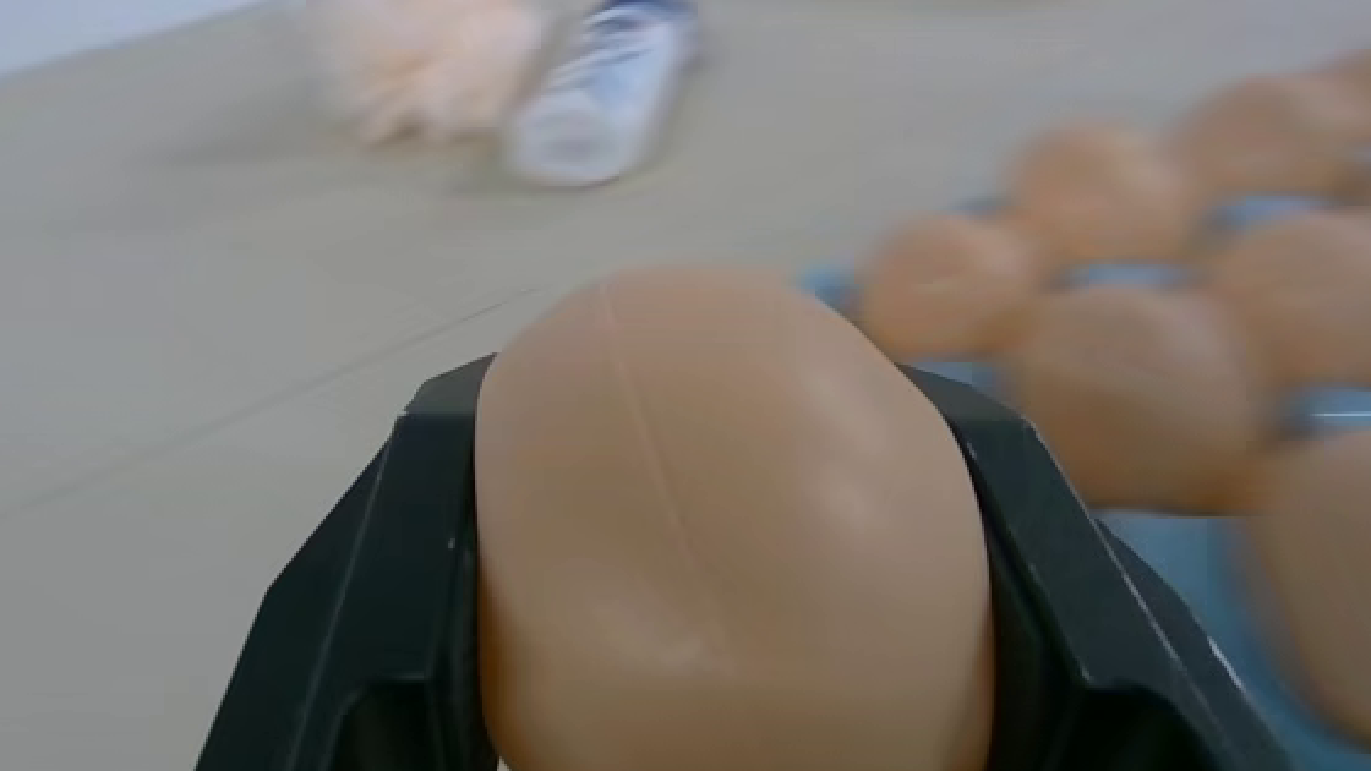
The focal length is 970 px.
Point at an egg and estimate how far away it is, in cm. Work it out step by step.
Position in the image: (735, 630)
Opposite edges: (481, 597), (988, 583)
Size in the image = sqrt((988 - 481)**2 + (597 - 583)**2) = 507 px
Physical size ~ 3.3 cm
Depth = focal length * physical size / size in the image = 970 * 3.3 / 507 = 6.3 cm
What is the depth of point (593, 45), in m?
0.374
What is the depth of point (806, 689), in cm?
5.8
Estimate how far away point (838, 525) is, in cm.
6.1
